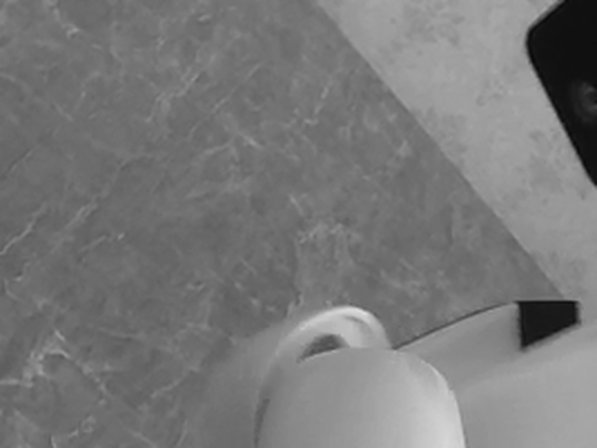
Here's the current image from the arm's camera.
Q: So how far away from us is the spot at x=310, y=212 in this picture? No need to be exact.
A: approx. 0.46 metres
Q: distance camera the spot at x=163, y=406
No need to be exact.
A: approx. 0.33 metres
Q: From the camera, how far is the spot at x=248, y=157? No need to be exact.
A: approx. 0.46 metres
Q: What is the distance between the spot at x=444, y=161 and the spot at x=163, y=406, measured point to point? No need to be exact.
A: approx. 0.32 metres
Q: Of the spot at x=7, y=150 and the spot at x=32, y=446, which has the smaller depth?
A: the spot at x=32, y=446
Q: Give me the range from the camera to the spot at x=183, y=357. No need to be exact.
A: approx. 0.35 metres
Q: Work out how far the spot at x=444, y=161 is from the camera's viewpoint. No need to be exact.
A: approx. 0.59 metres
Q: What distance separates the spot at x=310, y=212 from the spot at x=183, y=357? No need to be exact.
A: approx. 0.14 metres
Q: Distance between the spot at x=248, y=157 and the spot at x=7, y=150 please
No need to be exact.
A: approx. 0.13 metres
